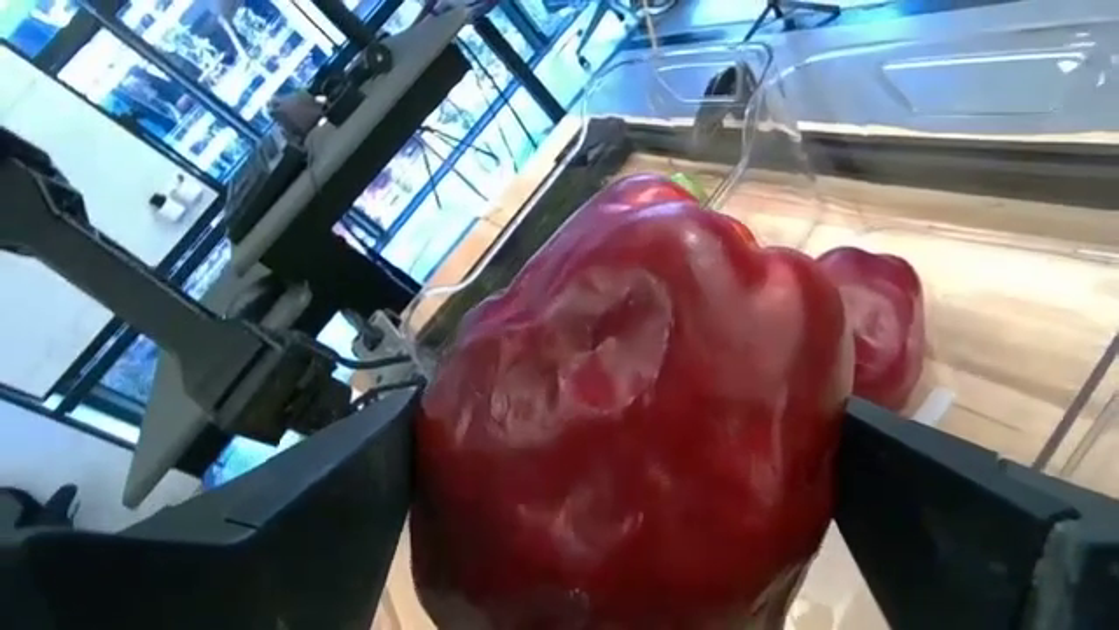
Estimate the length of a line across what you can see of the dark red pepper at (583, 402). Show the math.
Physical size ~ 6.8 cm
Edges: (425, 394), (841, 416)
Size in pixels = sqrt((841 - 425)**2 + (416 - 394)**2) = 417 px
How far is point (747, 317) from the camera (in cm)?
8.3
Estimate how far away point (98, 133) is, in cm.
234.1
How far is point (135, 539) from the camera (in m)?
0.04
